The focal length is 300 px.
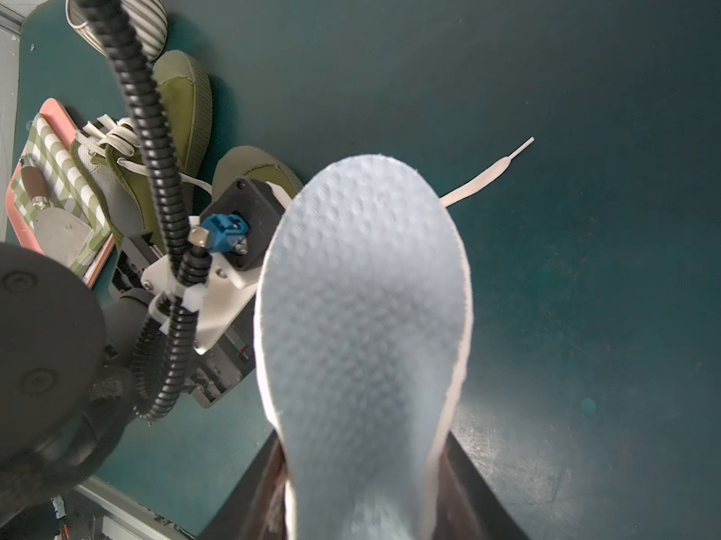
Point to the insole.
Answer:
(362,304)

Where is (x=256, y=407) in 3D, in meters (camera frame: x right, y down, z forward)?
(-0.111, 0.137, 0.320)

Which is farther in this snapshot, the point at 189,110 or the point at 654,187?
the point at 189,110

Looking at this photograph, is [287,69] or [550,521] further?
[287,69]

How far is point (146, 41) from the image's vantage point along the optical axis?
38.2cm

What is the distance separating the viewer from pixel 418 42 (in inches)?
10.98

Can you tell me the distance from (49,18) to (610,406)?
3.238 feet

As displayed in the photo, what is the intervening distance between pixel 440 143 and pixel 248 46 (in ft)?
0.881

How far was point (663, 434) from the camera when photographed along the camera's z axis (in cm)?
20.3

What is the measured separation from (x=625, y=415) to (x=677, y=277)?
91 millimetres

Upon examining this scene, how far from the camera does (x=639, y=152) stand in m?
0.216

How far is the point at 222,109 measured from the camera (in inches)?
14.38

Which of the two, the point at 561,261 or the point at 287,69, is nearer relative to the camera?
the point at 561,261

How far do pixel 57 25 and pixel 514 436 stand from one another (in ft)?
3.014

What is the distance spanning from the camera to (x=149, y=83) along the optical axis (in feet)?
0.279

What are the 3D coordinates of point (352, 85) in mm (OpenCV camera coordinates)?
(-9, -172, 301)

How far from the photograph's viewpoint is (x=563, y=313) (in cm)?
22.7

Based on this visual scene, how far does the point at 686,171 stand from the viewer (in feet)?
0.678
